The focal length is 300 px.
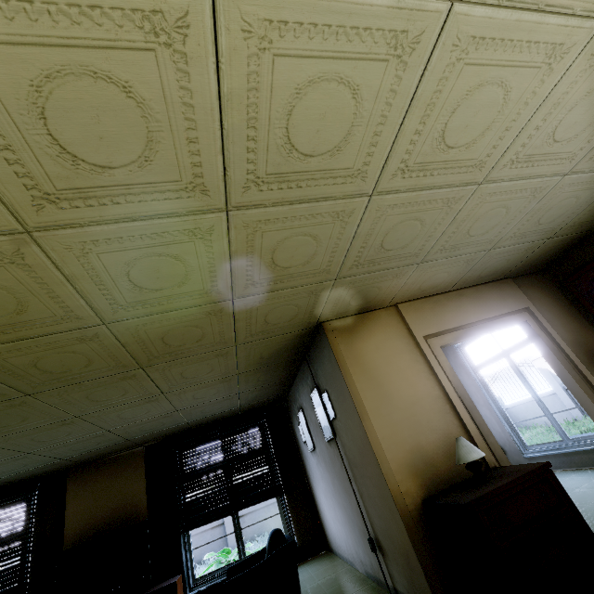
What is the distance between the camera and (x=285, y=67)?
4.13 feet

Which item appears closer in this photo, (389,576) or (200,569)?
(389,576)

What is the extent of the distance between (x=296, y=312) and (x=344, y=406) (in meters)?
1.25

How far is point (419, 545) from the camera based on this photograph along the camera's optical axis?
258cm

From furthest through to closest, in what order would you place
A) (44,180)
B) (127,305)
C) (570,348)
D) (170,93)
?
(570,348) > (127,305) > (44,180) > (170,93)

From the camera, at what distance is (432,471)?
2.91 meters

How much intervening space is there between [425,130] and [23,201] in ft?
7.00

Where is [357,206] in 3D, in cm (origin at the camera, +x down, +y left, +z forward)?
(-65, -43, 212)

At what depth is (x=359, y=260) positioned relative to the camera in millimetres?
2740

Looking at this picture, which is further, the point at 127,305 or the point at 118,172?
the point at 127,305

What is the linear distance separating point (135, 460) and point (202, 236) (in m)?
5.93

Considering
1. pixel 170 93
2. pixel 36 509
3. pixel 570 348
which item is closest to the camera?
pixel 170 93

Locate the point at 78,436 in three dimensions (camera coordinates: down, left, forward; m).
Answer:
(2.03, 3.17, 4.31)

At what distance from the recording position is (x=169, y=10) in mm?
1009

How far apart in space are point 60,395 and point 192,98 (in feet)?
10.8

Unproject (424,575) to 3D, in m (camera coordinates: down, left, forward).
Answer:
(2.32, -1.06, 2.47)

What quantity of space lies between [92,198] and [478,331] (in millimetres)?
4286

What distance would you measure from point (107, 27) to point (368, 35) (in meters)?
1.00

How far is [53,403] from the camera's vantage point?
317 cm

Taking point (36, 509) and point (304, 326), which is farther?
point (36, 509)

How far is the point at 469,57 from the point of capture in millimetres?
1476

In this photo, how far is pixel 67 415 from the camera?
3.55 m

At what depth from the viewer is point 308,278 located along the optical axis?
2.73 meters
